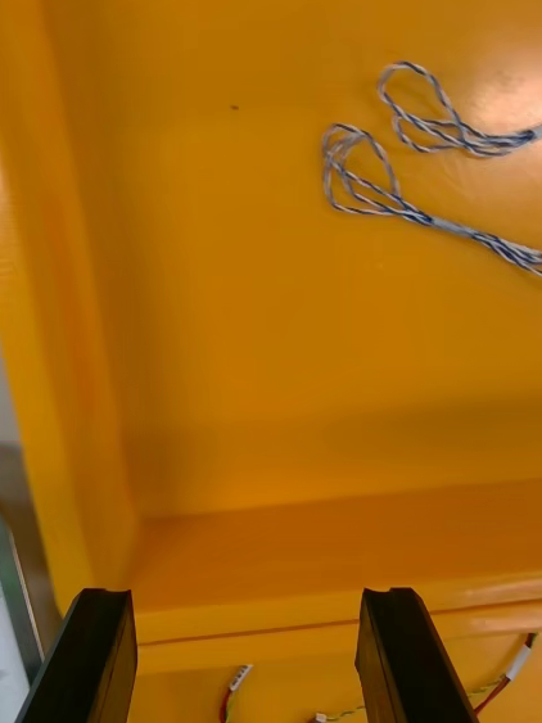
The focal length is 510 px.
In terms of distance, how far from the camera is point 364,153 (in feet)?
0.748

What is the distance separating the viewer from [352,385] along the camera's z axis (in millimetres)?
259

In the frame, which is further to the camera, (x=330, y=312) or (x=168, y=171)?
(x=330, y=312)

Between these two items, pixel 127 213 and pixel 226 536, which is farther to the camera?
pixel 226 536

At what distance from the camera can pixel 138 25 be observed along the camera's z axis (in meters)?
0.209

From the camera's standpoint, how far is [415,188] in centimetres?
23.4

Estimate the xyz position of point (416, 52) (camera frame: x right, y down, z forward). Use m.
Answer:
(0.063, -0.134, 0.219)

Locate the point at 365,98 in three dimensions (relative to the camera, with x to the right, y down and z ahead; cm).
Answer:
(4.1, -11.6, 22.3)

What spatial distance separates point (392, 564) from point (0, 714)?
26.0cm

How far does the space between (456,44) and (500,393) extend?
0.542 ft

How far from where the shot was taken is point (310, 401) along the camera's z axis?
260 millimetres

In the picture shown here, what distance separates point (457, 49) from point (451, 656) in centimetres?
32.8

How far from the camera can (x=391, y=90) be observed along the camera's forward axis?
22.2 centimetres

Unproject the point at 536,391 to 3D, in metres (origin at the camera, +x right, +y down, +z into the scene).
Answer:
(0.137, 0.015, 0.267)

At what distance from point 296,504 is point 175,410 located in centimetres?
8.3

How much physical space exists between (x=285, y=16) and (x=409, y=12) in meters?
0.052

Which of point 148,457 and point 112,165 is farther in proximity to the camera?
point 148,457

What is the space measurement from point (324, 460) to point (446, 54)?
19.7 cm

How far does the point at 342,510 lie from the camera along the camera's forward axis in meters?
0.272

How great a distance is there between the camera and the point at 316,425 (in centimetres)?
26.4

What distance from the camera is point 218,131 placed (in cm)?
22.2
